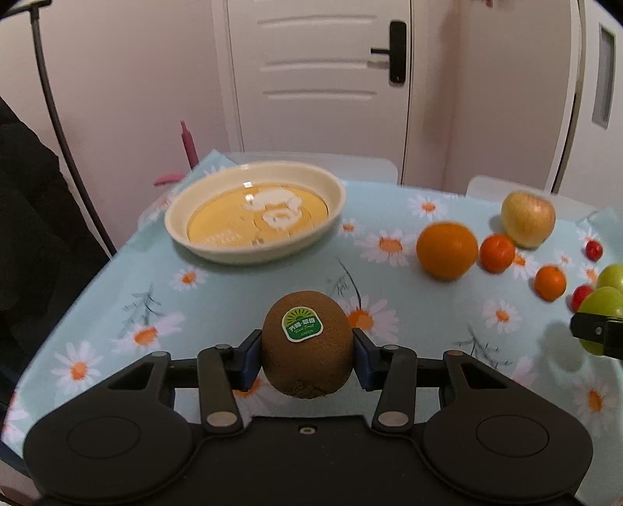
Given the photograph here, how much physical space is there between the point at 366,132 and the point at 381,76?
266 mm

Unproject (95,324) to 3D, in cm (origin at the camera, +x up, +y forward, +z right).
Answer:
(-5.3, 21.9, -20.4)

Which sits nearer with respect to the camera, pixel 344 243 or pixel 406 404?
pixel 406 404

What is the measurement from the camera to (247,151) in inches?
51.86

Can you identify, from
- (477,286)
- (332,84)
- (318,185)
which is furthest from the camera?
(332,84)

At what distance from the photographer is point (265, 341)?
133 mm

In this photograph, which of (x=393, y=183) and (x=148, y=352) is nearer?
(x=148, y=352)

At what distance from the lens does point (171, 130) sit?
2.896 feet

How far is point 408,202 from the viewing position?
35.4 centimetres

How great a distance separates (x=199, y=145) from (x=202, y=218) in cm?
93.3

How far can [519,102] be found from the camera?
0.43 m

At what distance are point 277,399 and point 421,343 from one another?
112 millimetres

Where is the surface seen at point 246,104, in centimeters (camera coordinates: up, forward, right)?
(76.0, 116.1, -28.5)

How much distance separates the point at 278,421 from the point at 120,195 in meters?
0.91

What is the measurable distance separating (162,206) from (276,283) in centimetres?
17.6

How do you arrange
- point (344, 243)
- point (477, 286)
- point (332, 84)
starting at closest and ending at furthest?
1. point (477, 286)
2. point (344, 243)
3. point (332, 84)

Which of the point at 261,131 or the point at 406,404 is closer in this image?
the point at 406,404

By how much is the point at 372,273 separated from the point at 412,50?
1.09 meters

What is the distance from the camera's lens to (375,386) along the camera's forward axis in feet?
0.33

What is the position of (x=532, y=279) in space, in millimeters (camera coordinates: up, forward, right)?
(-10, 244, 241)

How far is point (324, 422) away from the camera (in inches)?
2.40

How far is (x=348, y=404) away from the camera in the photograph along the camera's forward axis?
6.72 inches

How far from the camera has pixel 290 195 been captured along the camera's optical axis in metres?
0.36
